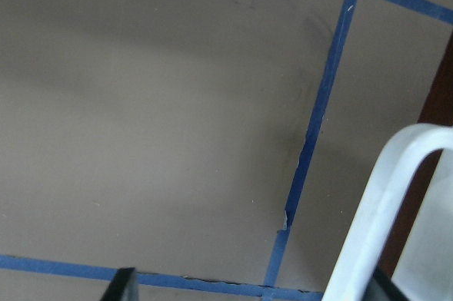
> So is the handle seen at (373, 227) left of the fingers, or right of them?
right
